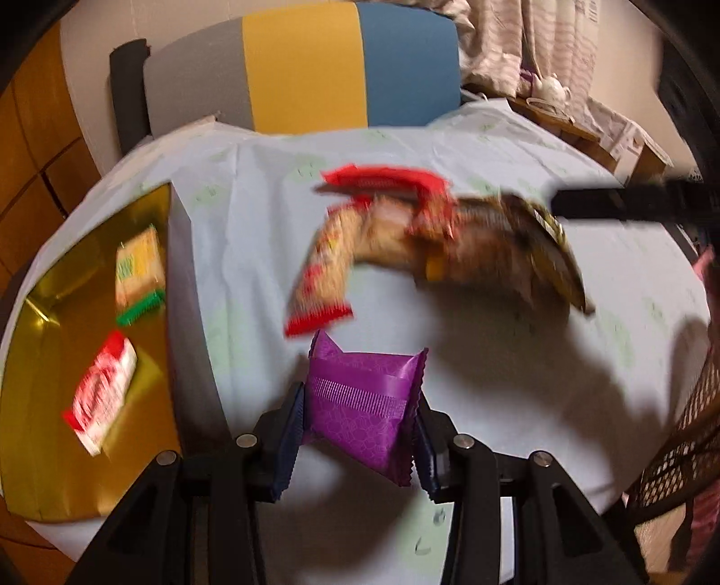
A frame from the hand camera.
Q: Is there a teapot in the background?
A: Yes, a white teapot is visible at the upper right.
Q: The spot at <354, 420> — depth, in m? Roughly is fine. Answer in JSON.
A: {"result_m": 0.09}
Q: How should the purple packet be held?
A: Gently, so the contents aren't crushed.
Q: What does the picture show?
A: A black gripper holds a purple wrapped snack over a cloth-covered table with other packaged snacks and a gold-lined box, with a striped chair back behind it.
